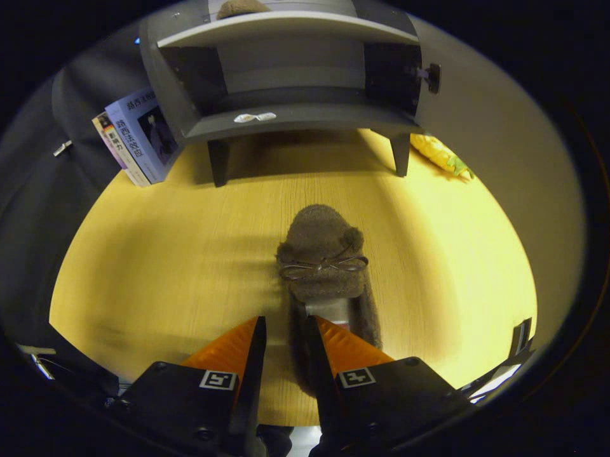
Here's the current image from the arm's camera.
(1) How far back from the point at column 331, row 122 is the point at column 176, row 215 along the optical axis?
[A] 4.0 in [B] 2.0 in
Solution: B
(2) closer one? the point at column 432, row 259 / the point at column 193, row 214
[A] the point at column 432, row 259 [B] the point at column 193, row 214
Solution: A
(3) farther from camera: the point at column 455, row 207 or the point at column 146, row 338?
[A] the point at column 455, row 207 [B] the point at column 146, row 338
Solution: A
